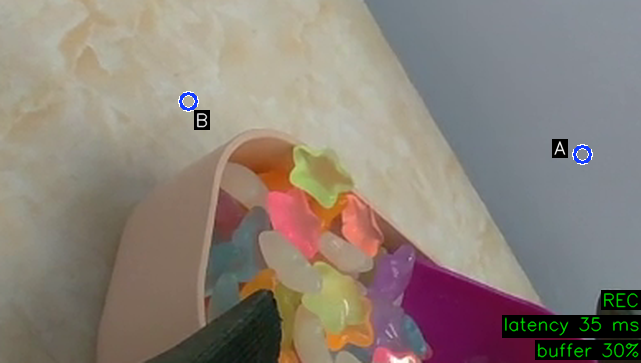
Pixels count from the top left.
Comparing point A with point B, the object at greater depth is point A.
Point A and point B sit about 339 mm from each other.
